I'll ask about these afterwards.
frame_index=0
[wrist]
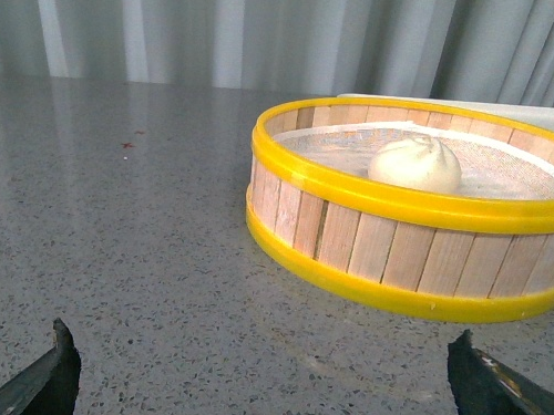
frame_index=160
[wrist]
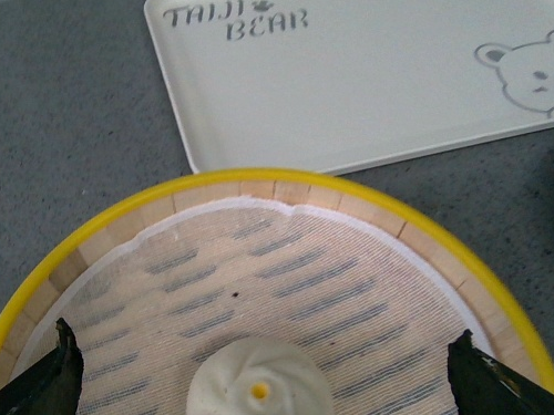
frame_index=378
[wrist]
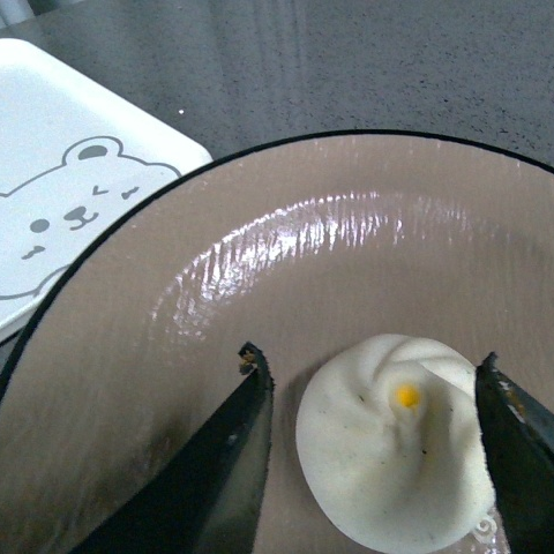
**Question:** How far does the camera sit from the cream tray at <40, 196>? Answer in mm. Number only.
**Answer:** 259

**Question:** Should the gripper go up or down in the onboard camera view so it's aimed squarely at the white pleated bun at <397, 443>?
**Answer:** down

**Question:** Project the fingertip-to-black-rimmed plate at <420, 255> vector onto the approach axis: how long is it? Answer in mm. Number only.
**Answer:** 88

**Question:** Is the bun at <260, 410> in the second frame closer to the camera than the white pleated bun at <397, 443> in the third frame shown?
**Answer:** no

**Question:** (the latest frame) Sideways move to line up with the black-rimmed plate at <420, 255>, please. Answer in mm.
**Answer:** right 28

